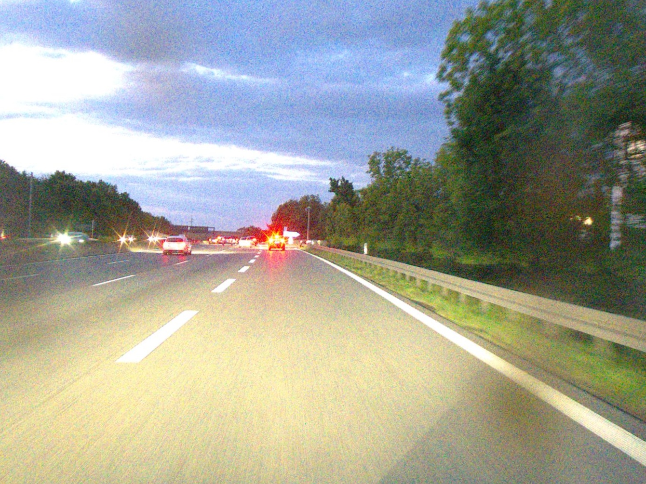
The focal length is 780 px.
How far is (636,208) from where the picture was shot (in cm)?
1518

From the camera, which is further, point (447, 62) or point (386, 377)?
point (447, 62)

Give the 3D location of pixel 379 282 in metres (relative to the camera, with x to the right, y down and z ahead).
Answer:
(1.94, 1.34, 26.71)

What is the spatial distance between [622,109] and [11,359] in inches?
443

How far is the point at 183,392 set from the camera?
770 centimetres

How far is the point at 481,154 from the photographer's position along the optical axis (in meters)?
25.0

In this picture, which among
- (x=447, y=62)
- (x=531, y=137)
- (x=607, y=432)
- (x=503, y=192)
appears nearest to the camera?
(x=607, y=432)

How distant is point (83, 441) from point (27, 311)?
416 inches

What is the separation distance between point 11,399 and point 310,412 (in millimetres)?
2829

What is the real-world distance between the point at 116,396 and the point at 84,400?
0.37 m

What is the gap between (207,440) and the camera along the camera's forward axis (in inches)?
232

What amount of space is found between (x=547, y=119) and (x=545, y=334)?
14.4 meters

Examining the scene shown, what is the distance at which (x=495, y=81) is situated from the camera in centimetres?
2418

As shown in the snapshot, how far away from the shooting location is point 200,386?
7.99m

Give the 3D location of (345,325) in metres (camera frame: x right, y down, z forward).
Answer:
(0.40, 1.40, 13.69)

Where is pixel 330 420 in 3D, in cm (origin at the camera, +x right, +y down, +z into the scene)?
(6, 146, 671)

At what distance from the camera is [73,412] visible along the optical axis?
6.80 meters

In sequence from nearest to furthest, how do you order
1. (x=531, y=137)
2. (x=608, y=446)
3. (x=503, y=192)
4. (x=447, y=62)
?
1. (x=608, y=446)
2. (x=531, y=137)
3. (x=503, y=192)
4. (x=447, y=62)

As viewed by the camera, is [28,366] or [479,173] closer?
[28,366]

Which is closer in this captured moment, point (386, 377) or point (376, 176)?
point (386, 377)

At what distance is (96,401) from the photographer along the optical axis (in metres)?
7.20

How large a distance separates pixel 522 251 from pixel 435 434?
1993cm

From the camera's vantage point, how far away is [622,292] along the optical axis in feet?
50.5
